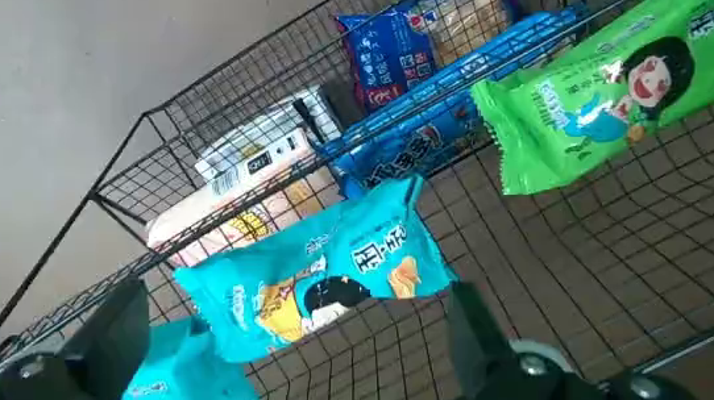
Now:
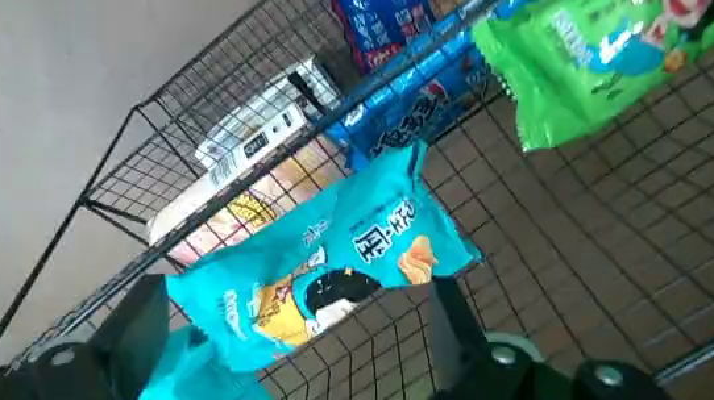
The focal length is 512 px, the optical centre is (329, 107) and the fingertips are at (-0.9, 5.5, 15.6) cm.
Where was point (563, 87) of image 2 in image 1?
[542, 144]
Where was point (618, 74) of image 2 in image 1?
[588, 139]
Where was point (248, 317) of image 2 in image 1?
[252, 310]
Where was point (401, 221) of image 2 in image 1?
[394, 241]
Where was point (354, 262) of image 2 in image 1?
[351, 272]
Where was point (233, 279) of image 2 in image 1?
[242, 276]
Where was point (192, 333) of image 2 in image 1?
[195, 322]
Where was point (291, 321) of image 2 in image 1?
[290, 318]
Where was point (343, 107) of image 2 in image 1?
[346, 139]
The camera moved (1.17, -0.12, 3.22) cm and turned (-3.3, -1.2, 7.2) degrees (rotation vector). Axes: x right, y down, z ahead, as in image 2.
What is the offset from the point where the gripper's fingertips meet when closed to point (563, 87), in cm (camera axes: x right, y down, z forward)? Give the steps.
Same point in image 1: (542, 144)
Lens distortion: small
With the camera's turn undone = (542, 144) rotated by (3.3, 1.2, -7.2) degrees = (556, 87)
Parallax in x = 556 - 563 = -7 px, too small to triangulate
Estimated depth: about 17.5 cm
Right of the camera = (x - centre x) * depth / focal length = (563 - 329) * 17.5 / 512 = 8.0 cm
Down from the camera = (y - centre y) * depth / focal length = (87 - 107) * 17.5 / 512 = -0.7 cm
From the fingertips = (right, down, depth) - fingertips = (8.0, -0.7, 17.5) - (-0.9, 5.5, 15.6) = (8.9, -6.2, 1.9) cm
Between the fingers? no
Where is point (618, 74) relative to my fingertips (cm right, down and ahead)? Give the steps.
Same point in image 1: (588, 139)
Lens distortion: small
With the camera's turn undone = (588, 139) rotated by (3.3, 1.2, -7.2) degrees = (602, 76)
Parallax in x = 602 - 618 = -16 px
Pixels from centre = 602 - 329 = 273 px
Depth = (focal length * move right - pixels from centre * move ahead) / parallax = (512 * 1.17 - 273 * 3.22) / (-16) = (599.04 - 879.06) / (-16) = -280.02 / (-16) = 17.5 cm
Right of the camera = (x - centre x) * depth / focal length = (618 - 329) * 17.5 / 512 = 9.9 cm
Down from the camera = (y - centre y) * depth / focal length = (74 - 107) * 17.5 / 512 = -1.1 cm
From the fingertips = (right, down, depth) - fingertips = (9.9, -1.1, 17.5) - (-0.9, 5.5, 15.6) = (10.8, -6.6, 1.9) cm
Between the fingers? no
